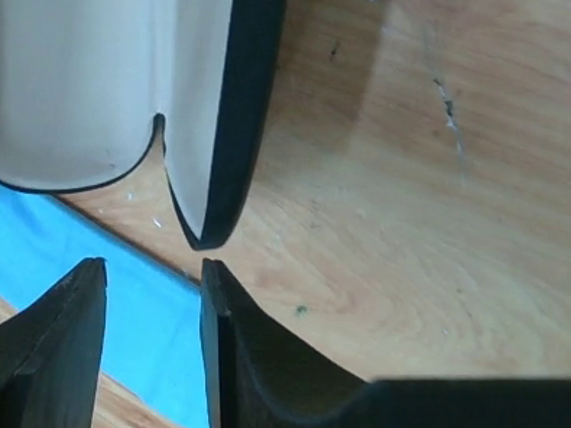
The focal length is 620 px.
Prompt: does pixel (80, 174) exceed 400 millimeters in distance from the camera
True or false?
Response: False

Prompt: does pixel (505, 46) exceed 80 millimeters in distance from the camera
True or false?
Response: True

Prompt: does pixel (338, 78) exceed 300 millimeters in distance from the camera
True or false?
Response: False

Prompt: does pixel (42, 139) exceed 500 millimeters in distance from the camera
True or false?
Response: False

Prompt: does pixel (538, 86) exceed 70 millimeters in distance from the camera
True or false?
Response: True

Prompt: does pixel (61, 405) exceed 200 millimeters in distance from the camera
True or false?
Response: False

